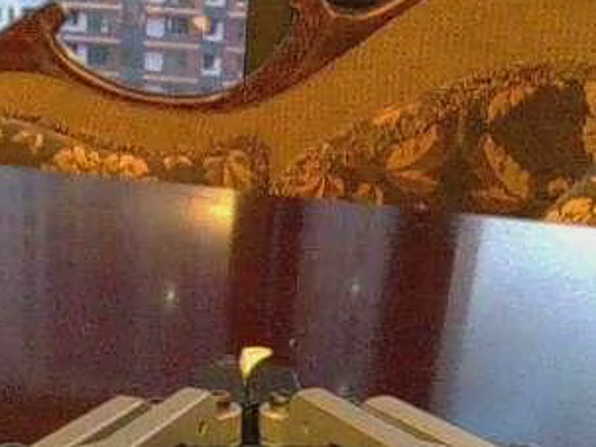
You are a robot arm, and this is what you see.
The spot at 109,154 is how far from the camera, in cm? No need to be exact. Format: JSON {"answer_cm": 139}
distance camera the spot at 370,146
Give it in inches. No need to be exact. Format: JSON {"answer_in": 52}
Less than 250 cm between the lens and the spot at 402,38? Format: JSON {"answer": true}
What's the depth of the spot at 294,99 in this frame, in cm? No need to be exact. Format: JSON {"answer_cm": 149}
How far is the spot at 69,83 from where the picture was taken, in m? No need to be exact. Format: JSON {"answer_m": 1.51}
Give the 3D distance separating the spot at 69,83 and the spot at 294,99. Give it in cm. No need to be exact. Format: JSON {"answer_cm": 46}
